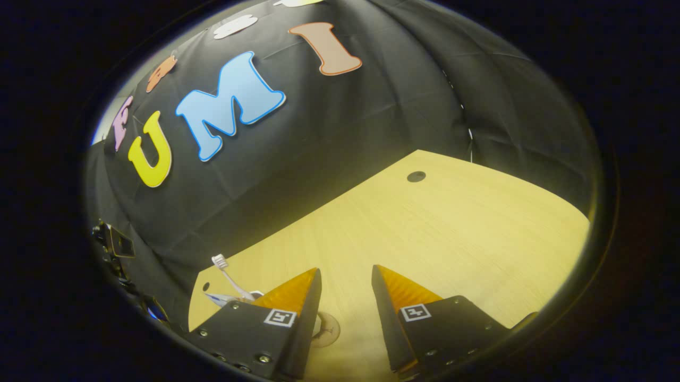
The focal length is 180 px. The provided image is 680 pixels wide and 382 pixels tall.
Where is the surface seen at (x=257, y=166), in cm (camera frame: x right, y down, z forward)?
(-22.6, -13.6, 46.4)

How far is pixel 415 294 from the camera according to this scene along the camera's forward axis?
0.088 metres

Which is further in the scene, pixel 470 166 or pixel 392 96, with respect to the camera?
pixel 392 96

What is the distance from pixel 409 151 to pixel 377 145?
0.127 metres

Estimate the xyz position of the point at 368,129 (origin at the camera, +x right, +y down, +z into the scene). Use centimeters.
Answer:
(10.3, -26.9, 47.4)

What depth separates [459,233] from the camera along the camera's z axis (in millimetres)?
225

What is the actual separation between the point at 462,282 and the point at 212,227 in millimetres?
734

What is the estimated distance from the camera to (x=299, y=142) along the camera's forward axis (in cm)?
44.9

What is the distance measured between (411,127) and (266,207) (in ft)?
1.827

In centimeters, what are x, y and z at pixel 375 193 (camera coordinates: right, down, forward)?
(10.6, -4.3, 44.8)

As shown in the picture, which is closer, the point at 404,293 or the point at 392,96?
the point at 404,293

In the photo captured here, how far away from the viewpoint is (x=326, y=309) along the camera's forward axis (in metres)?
0.219

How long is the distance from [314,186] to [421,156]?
0.367 m

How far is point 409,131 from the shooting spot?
489 mm

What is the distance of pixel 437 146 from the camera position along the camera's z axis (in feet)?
1.656

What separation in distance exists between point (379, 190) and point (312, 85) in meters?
0.379

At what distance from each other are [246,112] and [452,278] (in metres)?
0.606

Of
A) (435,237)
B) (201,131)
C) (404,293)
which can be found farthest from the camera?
(201,131)

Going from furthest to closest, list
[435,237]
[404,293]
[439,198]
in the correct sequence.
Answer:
[439,198] → [435,237] → [404,293]

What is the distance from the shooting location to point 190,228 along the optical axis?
0.548m

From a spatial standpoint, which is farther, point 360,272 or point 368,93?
point 368,93

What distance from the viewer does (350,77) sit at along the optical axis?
37.2 cm

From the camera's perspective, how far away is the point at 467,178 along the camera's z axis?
309 mm
